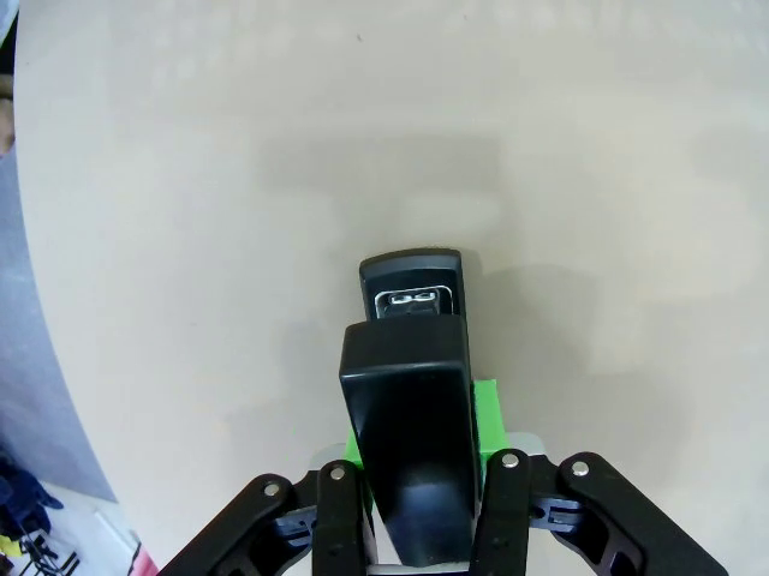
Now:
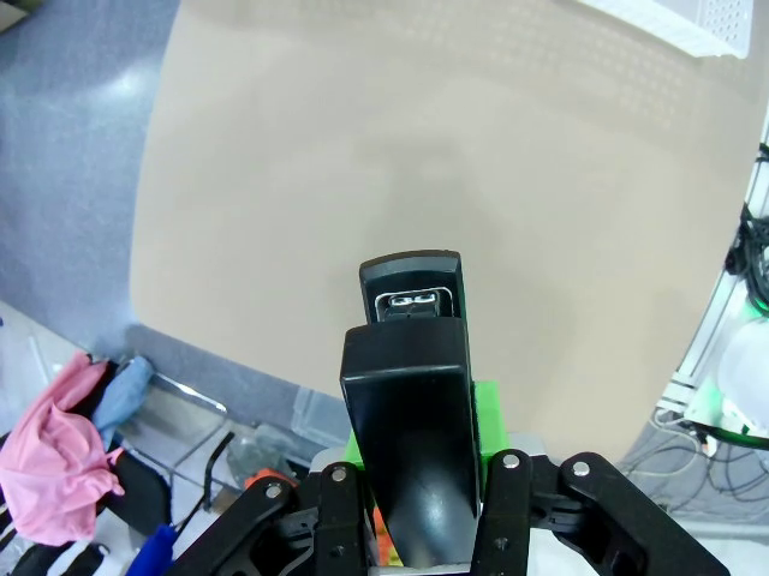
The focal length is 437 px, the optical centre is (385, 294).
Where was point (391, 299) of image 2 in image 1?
moved
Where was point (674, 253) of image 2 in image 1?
out of view
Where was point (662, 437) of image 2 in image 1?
out of view
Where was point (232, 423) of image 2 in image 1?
hidden
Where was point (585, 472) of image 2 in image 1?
on the gripper
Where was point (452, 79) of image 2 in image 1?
[701, 109]
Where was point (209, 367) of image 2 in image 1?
hidden
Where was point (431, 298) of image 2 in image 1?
moved
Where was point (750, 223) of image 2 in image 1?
out of view
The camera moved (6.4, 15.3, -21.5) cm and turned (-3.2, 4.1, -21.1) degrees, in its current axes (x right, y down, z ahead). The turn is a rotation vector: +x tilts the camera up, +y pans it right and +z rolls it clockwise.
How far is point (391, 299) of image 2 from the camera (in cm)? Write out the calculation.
In image 1: it moved, so can't triangulate
Depth by eye ~ 13.4 cm
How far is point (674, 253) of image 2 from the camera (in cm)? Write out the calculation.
In image 1: out of view, so can't triangulate
Depth by eye ~ 35.2 cm
